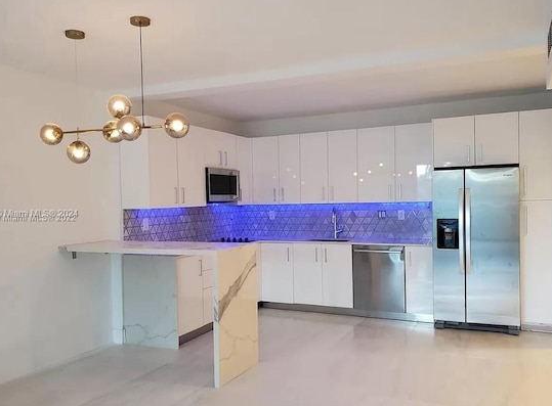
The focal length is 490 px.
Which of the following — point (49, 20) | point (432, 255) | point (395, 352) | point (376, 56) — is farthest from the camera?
point (432, 255)

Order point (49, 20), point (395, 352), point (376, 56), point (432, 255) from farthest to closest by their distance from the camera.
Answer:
1. point (432, 255)
2. point (395, 352)
3. point (376, 56)
4. point (49, 20)

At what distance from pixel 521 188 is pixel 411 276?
4.79ft

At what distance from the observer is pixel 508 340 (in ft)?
15.6

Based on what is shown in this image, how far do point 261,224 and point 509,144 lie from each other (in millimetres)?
3285

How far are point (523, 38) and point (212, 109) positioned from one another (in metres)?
3.61

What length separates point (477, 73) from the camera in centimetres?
446

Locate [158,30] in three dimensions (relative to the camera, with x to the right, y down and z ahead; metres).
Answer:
(-0.75, -1.10, 3.14)

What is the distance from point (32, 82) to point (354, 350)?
3.65 meters

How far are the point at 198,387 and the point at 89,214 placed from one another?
195 cm

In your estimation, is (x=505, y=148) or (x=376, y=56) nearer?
(x=376, y=56)

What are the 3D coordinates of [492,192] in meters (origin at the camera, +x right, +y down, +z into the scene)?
(2.16, -0.10, 4.93)

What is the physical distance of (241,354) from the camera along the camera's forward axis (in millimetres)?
3967

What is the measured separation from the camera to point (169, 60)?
3809 millimetres

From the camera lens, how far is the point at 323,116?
6486mm

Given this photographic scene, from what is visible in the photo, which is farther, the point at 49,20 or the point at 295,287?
the point at 295,287

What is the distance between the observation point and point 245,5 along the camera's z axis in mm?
2775

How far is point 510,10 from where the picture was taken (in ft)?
9.64

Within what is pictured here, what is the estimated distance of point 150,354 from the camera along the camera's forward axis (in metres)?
4.55

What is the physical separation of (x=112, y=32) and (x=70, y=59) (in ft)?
2.55

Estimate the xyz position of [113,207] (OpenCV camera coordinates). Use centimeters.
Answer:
(-161, 4, 484)

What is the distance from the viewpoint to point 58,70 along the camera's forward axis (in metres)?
4.02

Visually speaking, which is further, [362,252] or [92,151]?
[362,252]
